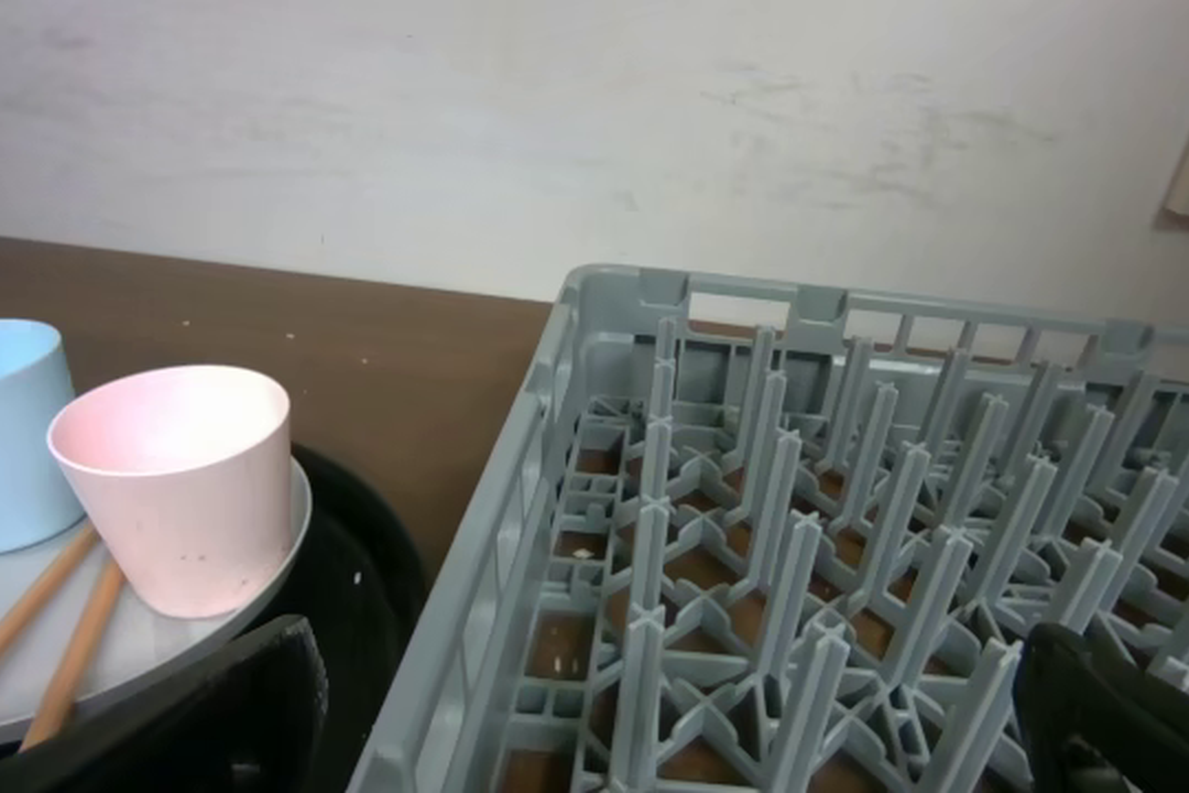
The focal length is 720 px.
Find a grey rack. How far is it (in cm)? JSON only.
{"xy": [1024, 487], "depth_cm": 30.2}
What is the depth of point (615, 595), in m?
0.31
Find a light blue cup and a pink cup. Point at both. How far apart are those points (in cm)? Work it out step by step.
Light blue cup: pixel (20, 507), depth ≈ 29.8 cm
Pink cup: pixel (168, 441), depth ≈ 29.1 cm
Gap in the image plane ≈ 7.3 cm
Depth gap = 29.8 - 29.1 = 0.7 cm
Distance = √(gap in the image plane² + depth gap²) = √(7.3² + 0.7²) = 7.3 cm
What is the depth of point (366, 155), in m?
0.59
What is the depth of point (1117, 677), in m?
0.08
